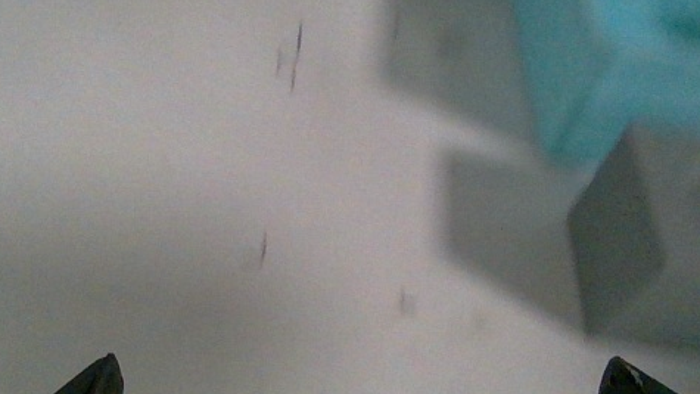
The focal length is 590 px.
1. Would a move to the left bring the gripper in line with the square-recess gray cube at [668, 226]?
Nope.
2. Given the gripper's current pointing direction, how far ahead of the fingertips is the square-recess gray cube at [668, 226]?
Something like 158 millimeters.
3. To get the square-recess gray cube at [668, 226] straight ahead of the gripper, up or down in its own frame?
Go down.
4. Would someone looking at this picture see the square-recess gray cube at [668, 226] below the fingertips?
Nope.
